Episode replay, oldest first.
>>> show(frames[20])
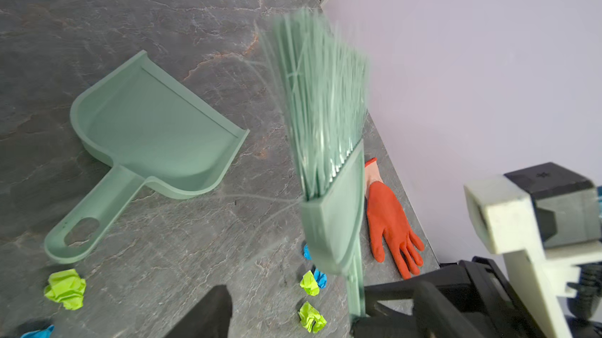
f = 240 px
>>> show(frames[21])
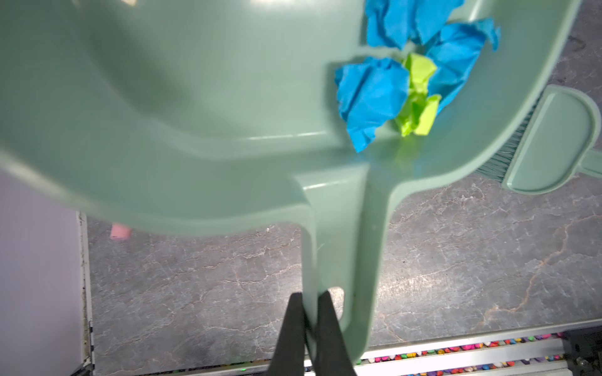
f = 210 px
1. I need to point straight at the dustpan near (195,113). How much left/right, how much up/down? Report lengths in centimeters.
Left 3.5 centimeters, up 7.6 centimeters.
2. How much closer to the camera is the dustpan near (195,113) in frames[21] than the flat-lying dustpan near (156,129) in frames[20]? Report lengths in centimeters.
19.8 centimeters.
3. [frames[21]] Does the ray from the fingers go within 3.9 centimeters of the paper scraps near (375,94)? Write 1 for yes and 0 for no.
0
